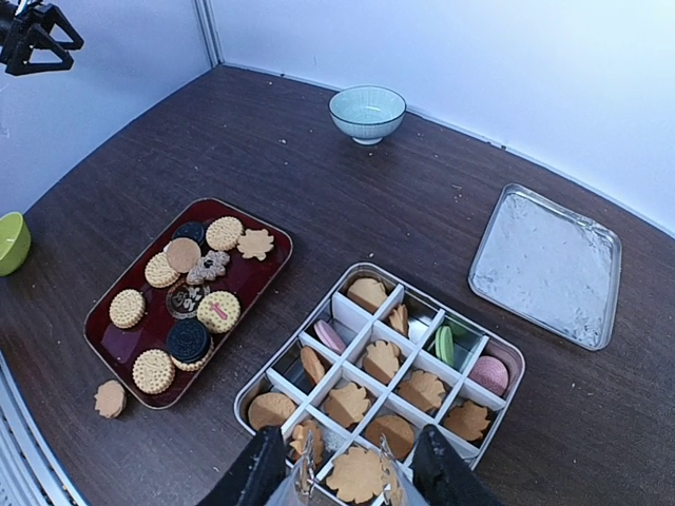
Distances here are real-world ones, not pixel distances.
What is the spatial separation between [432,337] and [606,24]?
17.64 inches

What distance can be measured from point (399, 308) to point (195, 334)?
19.6cm

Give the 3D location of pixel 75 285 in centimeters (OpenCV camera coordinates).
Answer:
(-36.3, 4.7, 39.2)

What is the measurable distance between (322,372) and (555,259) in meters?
0.31

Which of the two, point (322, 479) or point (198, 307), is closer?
point (322, 479)

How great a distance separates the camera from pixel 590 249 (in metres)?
0.39

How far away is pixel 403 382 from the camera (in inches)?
11.44

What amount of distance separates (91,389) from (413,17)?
2.188 ft

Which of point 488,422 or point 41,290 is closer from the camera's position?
point 488,422

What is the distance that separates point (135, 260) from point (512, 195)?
0.49 m

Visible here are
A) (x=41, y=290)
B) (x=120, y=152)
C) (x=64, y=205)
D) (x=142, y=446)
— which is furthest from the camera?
(x=120, y=152)

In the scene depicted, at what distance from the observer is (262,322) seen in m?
0.36

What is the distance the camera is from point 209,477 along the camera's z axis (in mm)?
265

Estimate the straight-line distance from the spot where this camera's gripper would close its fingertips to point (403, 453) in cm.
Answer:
18.7

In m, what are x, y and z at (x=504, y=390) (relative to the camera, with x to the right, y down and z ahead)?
(0.140, 0.121, 0.272)

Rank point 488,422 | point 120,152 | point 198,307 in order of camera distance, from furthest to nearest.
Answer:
point 120,152 → point 198,307 → point 488,422

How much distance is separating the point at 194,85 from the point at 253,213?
17.72 inches

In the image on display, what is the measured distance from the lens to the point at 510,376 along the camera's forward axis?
0.900 ft

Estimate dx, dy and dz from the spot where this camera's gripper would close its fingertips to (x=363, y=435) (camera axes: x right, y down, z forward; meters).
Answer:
(0.015, 0.090, 0.161)

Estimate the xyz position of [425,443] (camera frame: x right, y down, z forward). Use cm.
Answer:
(2.1, 4.9, 8.1)

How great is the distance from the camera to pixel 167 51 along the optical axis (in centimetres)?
66.0

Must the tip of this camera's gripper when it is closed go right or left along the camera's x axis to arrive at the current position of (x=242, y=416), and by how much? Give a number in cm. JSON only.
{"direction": "left", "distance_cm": 8.4}

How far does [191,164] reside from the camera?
0.52m

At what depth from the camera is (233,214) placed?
0.43 metres

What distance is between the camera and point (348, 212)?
443 mm

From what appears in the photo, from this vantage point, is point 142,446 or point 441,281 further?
point 441,281

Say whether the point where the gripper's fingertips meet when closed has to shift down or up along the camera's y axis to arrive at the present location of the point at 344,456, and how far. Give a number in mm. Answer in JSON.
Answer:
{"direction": "down", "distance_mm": 99}
